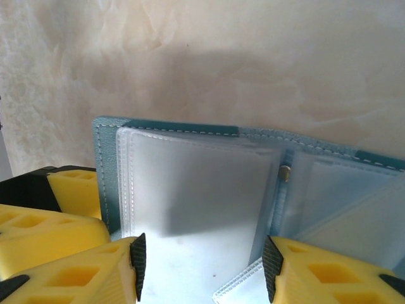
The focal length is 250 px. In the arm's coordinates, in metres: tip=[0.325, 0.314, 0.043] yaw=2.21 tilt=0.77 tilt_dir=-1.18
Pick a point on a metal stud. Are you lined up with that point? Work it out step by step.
Metal stud: at (285, 171)
Going straight down, the gripper lands at: (228, 232)
Error right in the picture ≈ 0.017 m
Error up in the picture ≈ 0.028 m
Picture right, in the arm's axes = (cos(yaw), sin(yaw)) = (cos(2.21), sin(2.21)) = (-0.597, 0.803)
Picture up, in the arm's axes = (-sin(yaw), cos(yaw)) = (-0.803, -0.597)
Move = error right × picture right + error up × picture up = 0.017 × (-0.597, 0.803) + 0.028 × (-0.803, -0.597) = (-0.033, -0.003) m
New position = tip + move = (0.325, 0.314) + (-0.033, -0.003) = (0.292, 0.311) m
Distance to move = √((-0.033)² + (-0.003)²) = 0.033 m
Lined up (within 0.02 m)? 0.033 ≥ 0.02, so no
